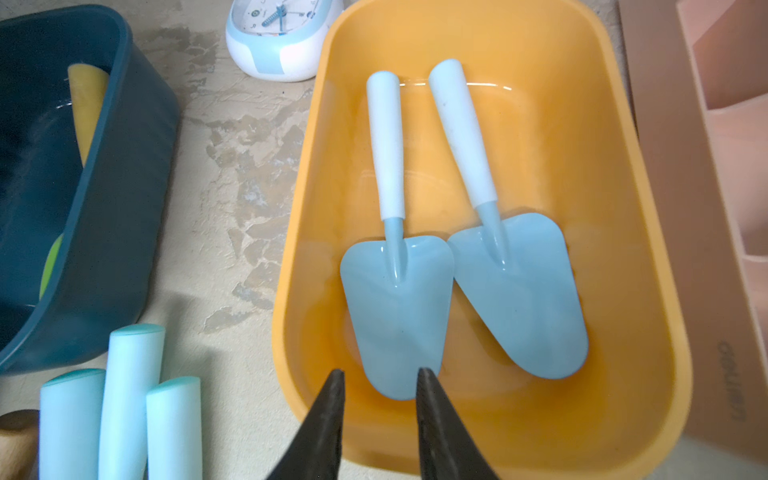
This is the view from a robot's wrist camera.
Prompt: To grab the pale blue shovel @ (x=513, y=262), should the gripper move toward the right or left side of the image?
Response: Right

Prompt: Is a small leftward camera yaw a good way to centre the pale blue shovel?
Response: No

